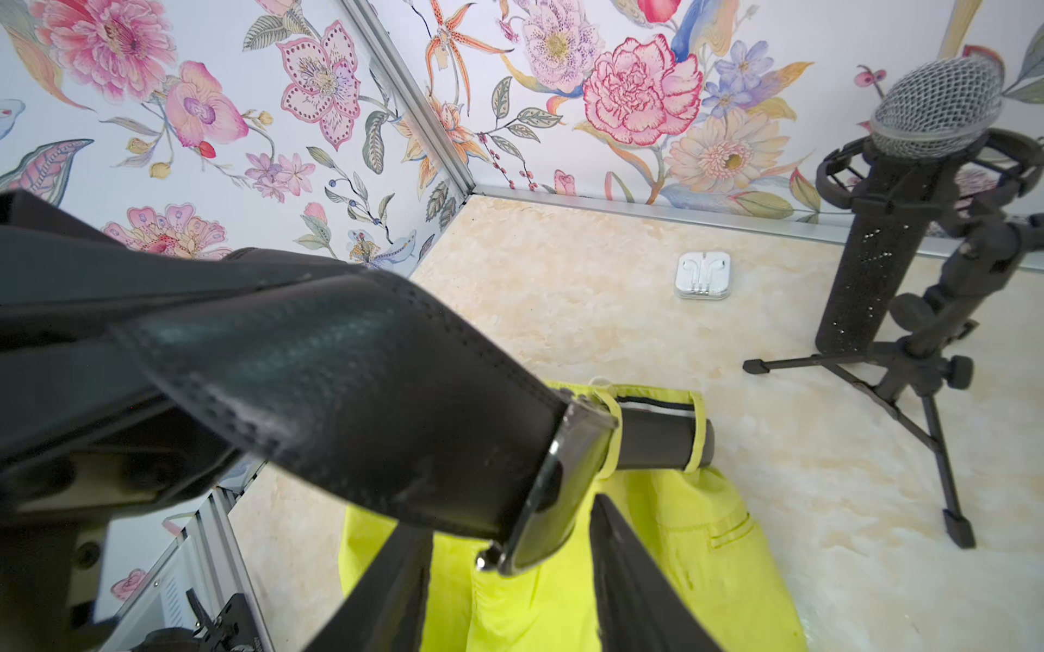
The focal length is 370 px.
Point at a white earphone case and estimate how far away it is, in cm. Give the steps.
Pixel: (703, 275)
Edges: (701, 298), (703, 252)
Span in pixels = √((703 − 701)² + (298 − 252)²) = 46 px
Actual span ≈ 5.9 cm
Distance from the camera = focal length × actual span / span in pixels = 370 × 5.9 / 46 = 47.5 cm
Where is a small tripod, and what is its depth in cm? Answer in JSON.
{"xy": [925, 368], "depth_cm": 24.8}
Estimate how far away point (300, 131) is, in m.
0.61
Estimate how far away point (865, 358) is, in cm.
27.7
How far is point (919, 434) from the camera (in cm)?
26.8
